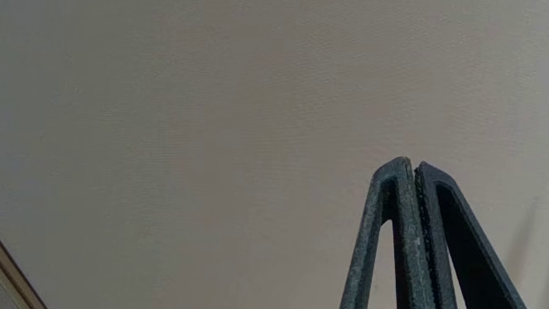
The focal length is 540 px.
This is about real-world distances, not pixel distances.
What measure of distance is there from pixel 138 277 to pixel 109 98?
27.5cm

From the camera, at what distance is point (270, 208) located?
0.641 metres

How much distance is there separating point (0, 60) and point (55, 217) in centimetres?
20.5

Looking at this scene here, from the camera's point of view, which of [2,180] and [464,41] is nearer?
[464,41]

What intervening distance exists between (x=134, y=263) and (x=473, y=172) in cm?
44.4

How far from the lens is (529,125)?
53.2 cm

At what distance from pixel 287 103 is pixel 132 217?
252 mm

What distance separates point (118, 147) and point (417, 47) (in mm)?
333

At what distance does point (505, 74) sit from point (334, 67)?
6.55 inches

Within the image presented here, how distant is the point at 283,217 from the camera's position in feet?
2.124

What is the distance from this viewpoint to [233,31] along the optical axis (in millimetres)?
518

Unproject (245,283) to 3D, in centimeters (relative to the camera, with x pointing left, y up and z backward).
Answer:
(3.7, -17.5, -72.7)

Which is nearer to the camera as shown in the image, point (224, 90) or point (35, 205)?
point (224, 90)

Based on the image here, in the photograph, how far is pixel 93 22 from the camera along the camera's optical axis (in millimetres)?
534

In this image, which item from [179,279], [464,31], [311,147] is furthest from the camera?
[179,279]

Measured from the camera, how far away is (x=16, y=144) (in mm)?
633

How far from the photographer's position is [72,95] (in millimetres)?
585

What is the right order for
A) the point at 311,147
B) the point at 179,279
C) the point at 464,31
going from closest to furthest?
the point at 464,31
the point at 311,147
the point at 179,279

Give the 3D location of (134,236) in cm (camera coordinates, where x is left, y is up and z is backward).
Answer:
(16.9, -10.3, -69.5)

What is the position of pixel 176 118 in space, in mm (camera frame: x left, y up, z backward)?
(97, 36, -584)

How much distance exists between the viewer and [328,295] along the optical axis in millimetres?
720

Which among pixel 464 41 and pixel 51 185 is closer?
pixel 464 41

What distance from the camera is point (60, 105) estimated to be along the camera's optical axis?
0.593m
